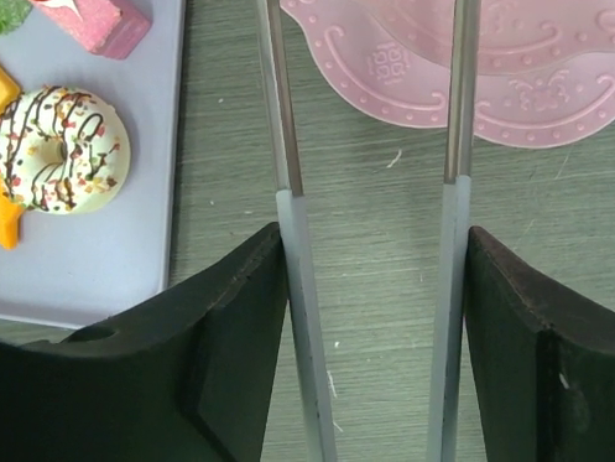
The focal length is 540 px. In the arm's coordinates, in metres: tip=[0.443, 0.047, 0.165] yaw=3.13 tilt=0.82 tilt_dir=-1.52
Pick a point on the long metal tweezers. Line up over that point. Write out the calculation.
Long metal tweezers: at (453, 217)
Where the gripper would land: (396, 190)
Offset right in the image ~ 0.022 m
Offset up in the image ~ 0.007 m, after correcting for the viewing angle (in raw pixels, the point is below the landing spot)
Image right, in the arm's axes = (cos(yaw), sin(yaw)) = (cos(3.13), sin(3.13)) = (-1.000, 0.012)
Image up, in the arm's axes = (-sin(yaw), cos(yaw)) = (-0.012, -1.000)
Move = offset right * image right + offset up * image up = 0.022 * (-1.000, 0.012) + 0.007 * (-0.012, -1.000) = (-0.022, -0.007) m
New position = tip + move = (0.443, 0.047) + (-0.022, -0.007) = (0.421, 0.040) m
Distance to move = sqrt((-0.022)**2 + (-0.007)**2) = 0.023 m
Lined up before the move (within 0.02 m)? 0.023 >= 0.02, so no
